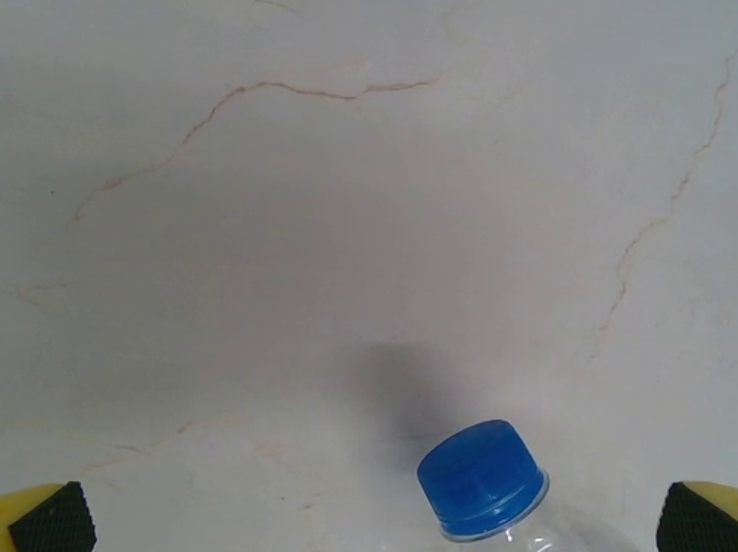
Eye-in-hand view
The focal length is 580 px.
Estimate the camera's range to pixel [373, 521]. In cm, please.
17.0 cm
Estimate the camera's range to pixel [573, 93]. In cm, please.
23.4 cm
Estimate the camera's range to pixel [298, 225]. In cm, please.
18.0 cm
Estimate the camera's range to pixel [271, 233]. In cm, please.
17.7 cm
